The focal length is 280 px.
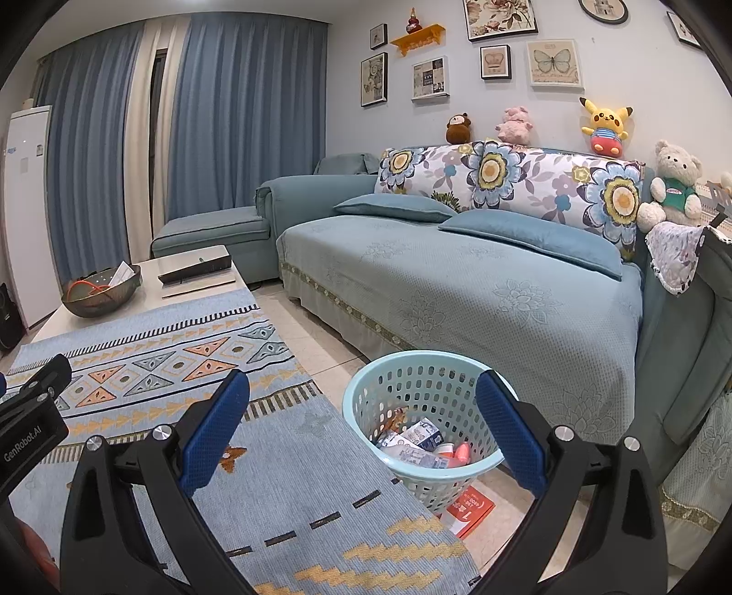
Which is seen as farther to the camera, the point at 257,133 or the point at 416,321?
the point at 257,133

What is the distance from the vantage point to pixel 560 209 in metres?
0.78

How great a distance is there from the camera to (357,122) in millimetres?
2062

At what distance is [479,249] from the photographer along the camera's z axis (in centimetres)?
76.5

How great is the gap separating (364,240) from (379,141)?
1407 mm

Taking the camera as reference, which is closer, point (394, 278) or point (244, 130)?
point (394, 278)

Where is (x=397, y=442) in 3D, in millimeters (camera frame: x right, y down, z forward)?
(57, 255, 449)

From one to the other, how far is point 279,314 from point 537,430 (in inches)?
53.98

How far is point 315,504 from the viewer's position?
0.605 feet

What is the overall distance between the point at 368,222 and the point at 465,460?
0.98 metres

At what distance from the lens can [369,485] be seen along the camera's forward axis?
0.20 meters

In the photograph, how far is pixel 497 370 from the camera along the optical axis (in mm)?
527

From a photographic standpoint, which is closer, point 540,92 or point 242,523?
point 242,523

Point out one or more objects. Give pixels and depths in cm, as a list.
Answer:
- light blue perforated basket [423, 414]: 53.3 cm
- blue sofa [481, 284]: 58.0 cm

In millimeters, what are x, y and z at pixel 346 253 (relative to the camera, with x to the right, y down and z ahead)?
(-63, -144, 917)

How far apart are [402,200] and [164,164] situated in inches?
81.85

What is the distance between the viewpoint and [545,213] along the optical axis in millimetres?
828

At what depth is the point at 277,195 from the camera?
4.474ft
